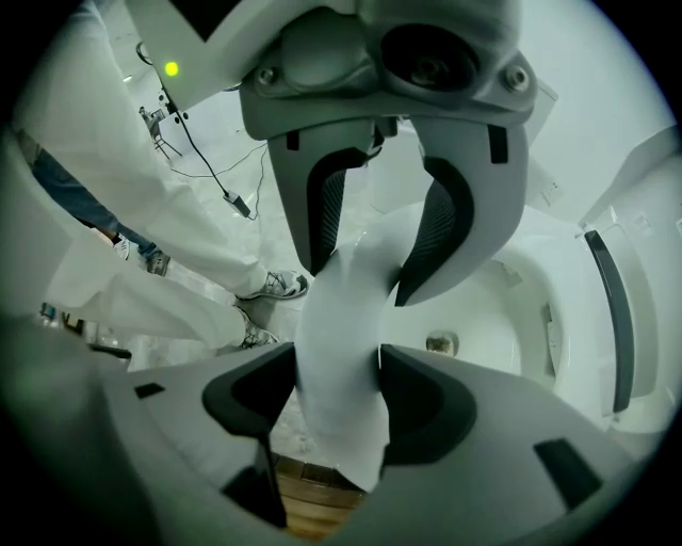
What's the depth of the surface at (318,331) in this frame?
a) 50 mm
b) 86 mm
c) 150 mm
b
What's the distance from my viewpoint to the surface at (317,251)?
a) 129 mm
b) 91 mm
b
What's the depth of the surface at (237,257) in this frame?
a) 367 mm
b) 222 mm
a
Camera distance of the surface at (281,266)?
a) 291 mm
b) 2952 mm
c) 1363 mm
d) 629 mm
d
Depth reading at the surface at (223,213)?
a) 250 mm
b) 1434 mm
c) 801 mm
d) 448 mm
c
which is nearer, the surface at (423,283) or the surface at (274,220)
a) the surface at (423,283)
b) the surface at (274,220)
a
